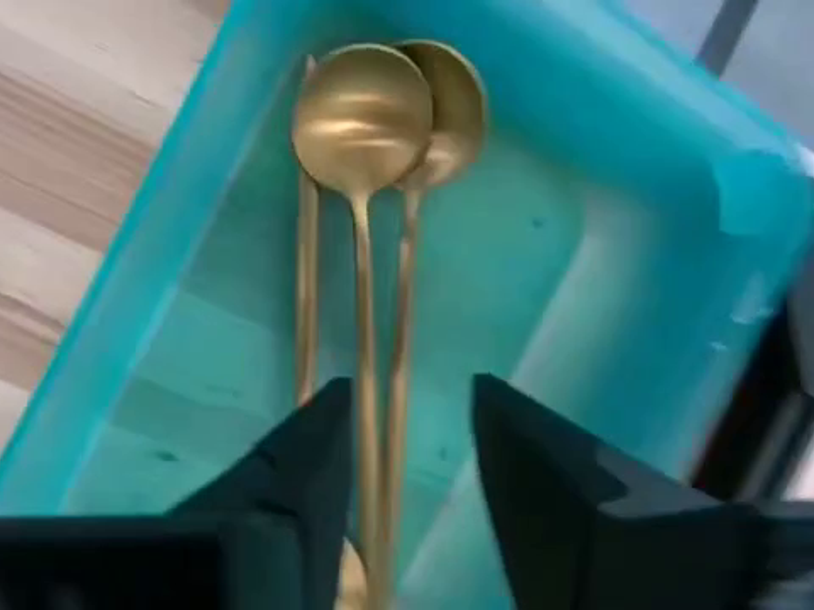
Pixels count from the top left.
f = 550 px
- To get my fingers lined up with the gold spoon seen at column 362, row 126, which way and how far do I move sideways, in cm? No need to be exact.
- 1 cm to the left
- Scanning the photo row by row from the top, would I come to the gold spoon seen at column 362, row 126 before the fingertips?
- Yes
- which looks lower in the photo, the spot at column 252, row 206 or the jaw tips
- The jaw tips
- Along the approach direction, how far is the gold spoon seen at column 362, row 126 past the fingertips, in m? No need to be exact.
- About 0.06 m
